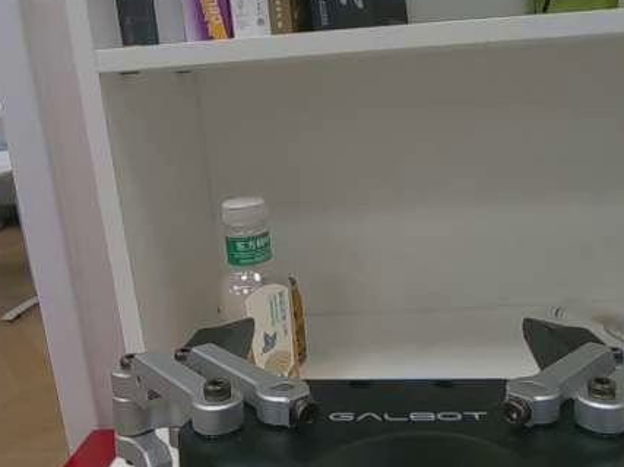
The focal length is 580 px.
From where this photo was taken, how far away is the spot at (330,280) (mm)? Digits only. 759
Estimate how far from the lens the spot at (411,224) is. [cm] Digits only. 72.3
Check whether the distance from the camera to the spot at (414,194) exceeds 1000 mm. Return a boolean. False
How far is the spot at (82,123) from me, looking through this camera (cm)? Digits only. 68.8
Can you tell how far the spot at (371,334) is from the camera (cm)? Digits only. 70.0
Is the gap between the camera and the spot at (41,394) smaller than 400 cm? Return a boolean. True
